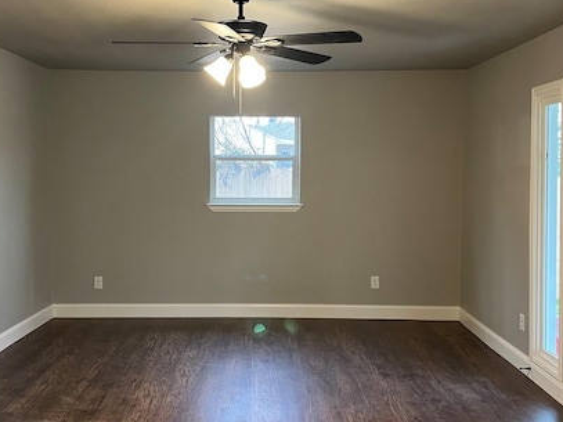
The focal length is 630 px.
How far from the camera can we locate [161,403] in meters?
3.95

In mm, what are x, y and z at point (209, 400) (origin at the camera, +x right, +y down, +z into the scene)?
(-461, 1209, 4022)

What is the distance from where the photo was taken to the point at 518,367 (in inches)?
189

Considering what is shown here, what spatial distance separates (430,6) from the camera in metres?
3.64

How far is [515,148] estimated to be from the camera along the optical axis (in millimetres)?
4934

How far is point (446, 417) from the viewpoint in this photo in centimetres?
386

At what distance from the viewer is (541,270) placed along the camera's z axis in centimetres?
451

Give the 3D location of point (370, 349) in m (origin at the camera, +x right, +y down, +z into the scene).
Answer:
(0.73, 1.14, 5.28)

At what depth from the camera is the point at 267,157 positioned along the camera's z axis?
248 inches

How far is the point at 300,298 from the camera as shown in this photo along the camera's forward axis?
20.7 feet

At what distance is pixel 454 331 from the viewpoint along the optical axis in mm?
5944

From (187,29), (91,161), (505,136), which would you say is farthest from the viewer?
(91,161)

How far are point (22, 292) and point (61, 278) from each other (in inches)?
28.1

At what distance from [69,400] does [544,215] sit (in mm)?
3414

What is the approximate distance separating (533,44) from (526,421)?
255 cm

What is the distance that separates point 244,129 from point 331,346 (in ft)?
7.54

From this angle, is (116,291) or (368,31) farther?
(116,291)

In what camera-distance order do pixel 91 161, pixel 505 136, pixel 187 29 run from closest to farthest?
pixel 187 29, pixel 505 136, pixel 91 161

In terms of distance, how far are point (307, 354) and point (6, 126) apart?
310 centimetres

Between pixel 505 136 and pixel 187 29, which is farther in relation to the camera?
pixel 505 136

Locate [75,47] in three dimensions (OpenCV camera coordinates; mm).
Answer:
(-1614, -1278, 4836)

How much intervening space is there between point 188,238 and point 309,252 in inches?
47.4
